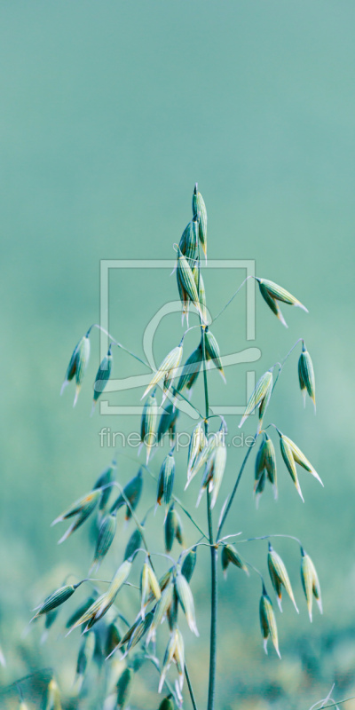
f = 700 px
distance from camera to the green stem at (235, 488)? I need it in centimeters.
The green stem at (235, 488) sits about 26.2 cm away.
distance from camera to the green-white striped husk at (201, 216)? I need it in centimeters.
The green-white striped husk at (201, 216) sits about 27.3 cm away.
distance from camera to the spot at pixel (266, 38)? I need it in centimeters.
The spot at pixel (266, 38) sits about 37.7 cm away.
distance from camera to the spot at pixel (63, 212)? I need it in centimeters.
The spot at pixel (63, 212) sits about 37.7 cm away.
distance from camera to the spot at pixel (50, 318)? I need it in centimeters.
The spot at pixel (50, 318) sits about 37.4 cm away.
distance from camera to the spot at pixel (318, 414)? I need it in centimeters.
The spot at pixel (318, 414) sits about 37.2 cm away.
